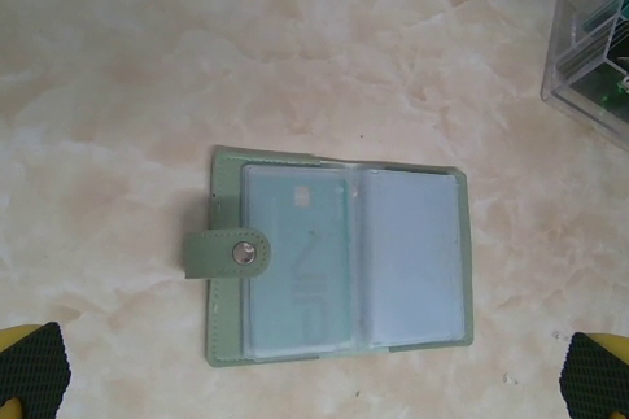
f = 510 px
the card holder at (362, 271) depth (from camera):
28 cm
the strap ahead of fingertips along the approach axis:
12 cm
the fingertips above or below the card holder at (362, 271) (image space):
below
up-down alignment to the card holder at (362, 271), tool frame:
down: 10 cm
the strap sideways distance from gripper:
left: 3 cm
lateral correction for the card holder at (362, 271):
right
